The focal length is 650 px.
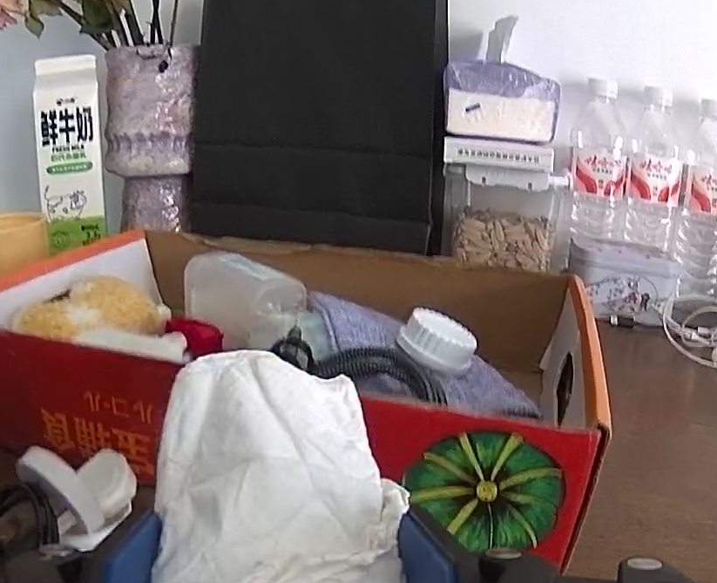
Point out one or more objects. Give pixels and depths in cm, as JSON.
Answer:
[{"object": "grey cloth", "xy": [486, 389], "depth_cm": 30.5}, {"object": "white-capped bottle", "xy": [437, 338], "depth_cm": 31.5}, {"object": "crumpled white tissue", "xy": [272, 517], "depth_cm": 13.1}, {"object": "white cap", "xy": [80, 482], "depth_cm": 21.2}]

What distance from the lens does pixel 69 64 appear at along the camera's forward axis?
25.23 inches

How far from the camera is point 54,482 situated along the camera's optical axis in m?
0.20

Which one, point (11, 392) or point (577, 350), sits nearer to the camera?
point (11, 392)

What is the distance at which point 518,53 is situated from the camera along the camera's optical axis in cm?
56.4

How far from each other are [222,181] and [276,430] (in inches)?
21.73

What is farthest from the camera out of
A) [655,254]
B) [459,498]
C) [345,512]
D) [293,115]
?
[293,115]

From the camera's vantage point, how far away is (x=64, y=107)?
62.9 cm

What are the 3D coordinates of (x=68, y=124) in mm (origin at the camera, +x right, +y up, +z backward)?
(-306, 188, -634)

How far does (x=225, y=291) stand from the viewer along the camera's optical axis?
0.40m

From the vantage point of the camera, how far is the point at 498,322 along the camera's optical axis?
43.1 centimetres

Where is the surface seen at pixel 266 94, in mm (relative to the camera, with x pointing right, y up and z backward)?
(-90, 202, -636)

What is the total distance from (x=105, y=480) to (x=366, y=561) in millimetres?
147

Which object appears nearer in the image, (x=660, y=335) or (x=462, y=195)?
(x=660, y=335)

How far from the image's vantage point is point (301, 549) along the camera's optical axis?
125 mm

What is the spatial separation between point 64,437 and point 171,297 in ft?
0.77

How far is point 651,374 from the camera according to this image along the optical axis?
452 millimetres

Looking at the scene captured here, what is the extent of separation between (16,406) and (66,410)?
0.112 feet
